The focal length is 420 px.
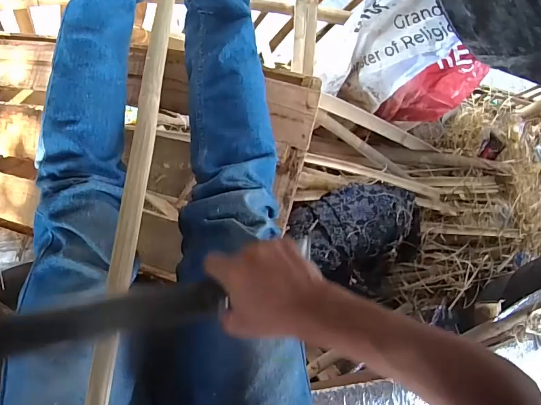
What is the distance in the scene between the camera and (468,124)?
50.63 inches

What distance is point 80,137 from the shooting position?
0.41m

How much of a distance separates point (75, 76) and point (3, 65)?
0.887 ft

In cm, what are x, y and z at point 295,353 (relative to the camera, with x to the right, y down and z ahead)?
(3.2, 15.5, 42.2)

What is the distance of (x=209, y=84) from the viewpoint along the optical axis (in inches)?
20.45

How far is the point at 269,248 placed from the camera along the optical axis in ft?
1.16

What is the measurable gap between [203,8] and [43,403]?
523 millimetres

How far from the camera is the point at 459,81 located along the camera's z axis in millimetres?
894

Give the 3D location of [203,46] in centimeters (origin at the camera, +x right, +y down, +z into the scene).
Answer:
(-7.8, -21.2, 53.6)

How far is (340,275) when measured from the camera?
0.85 meters

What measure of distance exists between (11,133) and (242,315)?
0.50 metres

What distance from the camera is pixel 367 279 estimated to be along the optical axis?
94.7 cm

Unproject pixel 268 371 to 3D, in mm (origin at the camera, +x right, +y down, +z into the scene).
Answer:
(5, 162, 387)

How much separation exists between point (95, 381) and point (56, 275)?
132 millimetres

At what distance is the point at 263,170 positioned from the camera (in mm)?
495

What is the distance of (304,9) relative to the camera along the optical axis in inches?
32.74
